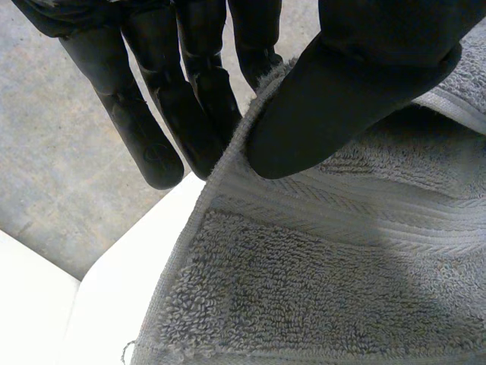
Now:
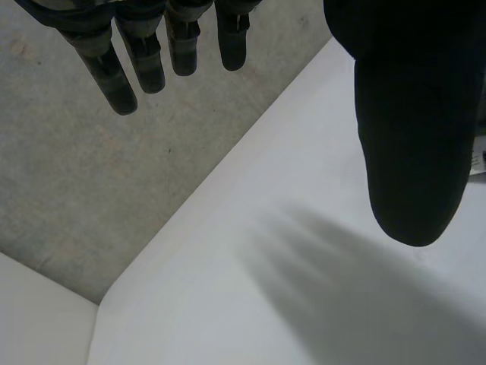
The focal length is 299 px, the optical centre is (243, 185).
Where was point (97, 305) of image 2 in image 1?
[80, 281]
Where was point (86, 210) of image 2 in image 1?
[76, 174]
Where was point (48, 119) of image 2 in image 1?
[41, 65]
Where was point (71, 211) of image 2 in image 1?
[59, 173]
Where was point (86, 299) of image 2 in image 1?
[67, 273]
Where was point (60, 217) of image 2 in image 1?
[45, 180]
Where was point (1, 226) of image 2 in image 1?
out of view
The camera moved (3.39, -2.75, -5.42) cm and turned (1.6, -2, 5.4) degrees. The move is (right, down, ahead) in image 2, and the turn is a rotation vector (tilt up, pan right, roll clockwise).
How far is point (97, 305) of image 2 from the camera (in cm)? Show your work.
Same point in image 1: (80, 281)
Lens distortion: small
With the camera's turn undone = (80, 281) rotated by (-1.6, 2, -5.4) degrees = (102, 303)
Shift in x = 102 - 97 = 5 px, too small to triangulate
Depth by eye: about 64.7 cm
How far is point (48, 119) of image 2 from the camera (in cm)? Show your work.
Same point in image 1: (41, 65)
Lens distortion: small
With the camera's turn undone = (41, 65) rotated by (-1.6, 2, -5.4) degrees = (48, 96)
Shift in y = 96 - 119 = -23 px
Pixels from centre = 96 - 185 = -89 px
Depth = (focal length * move down - pixels from centre * move ahead) / shift = (299 * (-2.75) - (-89) * (-5.42)) / (-23) = (-822.25 - 482.38) / (-23) = -1304.63 / (-23) = 56.7 cm
